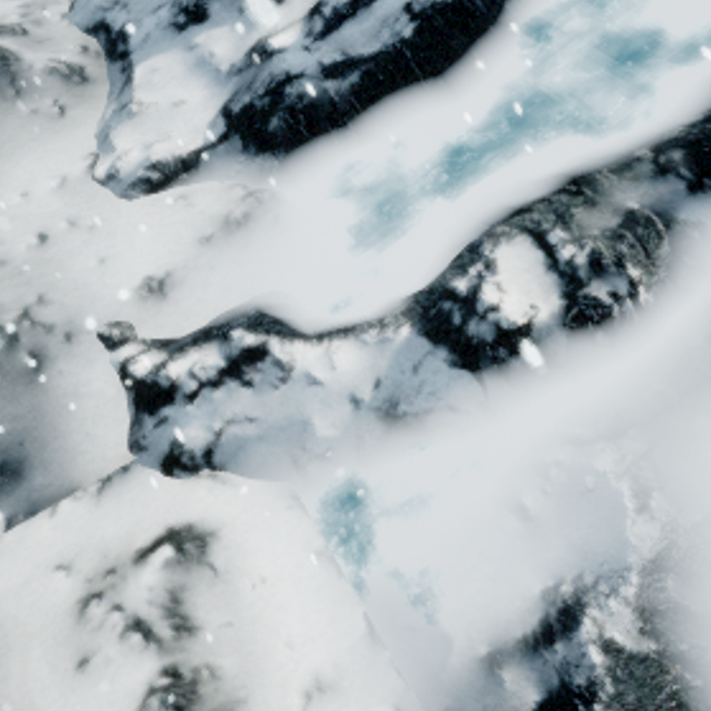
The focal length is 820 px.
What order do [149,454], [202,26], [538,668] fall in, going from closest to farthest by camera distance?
[538,668]
[149,454]
[202,26]

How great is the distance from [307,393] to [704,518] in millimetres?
2318

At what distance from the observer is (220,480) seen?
5.22m

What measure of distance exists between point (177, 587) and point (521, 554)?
192cm

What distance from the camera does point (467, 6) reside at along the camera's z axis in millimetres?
6451

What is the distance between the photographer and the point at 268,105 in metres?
6.62

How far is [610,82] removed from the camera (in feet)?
20.5

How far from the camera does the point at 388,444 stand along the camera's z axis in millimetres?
5129

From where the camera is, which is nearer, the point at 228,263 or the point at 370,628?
the point at 370,628

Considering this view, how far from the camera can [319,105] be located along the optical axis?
21.4ft

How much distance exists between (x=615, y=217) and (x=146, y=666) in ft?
12.3

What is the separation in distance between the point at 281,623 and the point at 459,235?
2.82 m

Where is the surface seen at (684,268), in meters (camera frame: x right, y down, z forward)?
(1.89, -0.52, 5.04)

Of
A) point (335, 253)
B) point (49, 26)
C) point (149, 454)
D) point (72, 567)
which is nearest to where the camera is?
point (72, 567)

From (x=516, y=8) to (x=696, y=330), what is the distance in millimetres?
3178

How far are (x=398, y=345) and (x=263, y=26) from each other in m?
3.83

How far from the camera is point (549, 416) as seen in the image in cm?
500

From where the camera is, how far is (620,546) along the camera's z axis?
171 inches

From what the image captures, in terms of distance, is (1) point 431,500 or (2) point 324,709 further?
(1) point 431,500

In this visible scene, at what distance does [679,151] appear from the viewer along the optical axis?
17.3 ft

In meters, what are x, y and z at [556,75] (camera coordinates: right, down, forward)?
(1.50, -2.17, 6.42)

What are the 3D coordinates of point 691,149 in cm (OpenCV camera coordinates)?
(201, -127, 522)

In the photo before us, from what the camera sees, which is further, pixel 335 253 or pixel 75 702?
pixel 335 253
